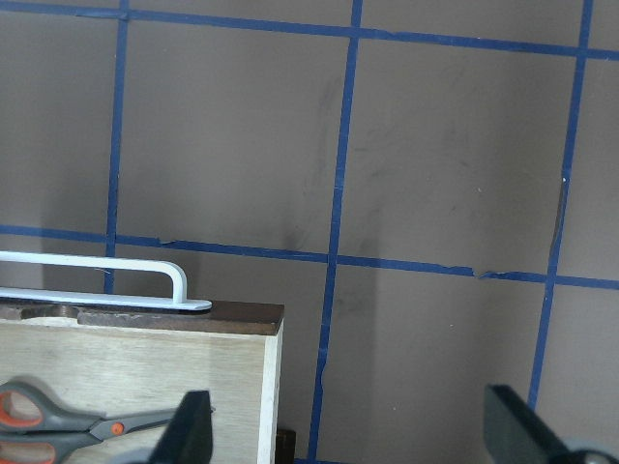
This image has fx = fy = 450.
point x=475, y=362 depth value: 49.4 cm
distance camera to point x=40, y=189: 48.8 cm
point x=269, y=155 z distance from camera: 47.7 cm
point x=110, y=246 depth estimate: 49.3 cm
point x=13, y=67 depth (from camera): 47.5 cm
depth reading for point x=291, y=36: 46.5 cm
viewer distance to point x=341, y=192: 47.9 cm
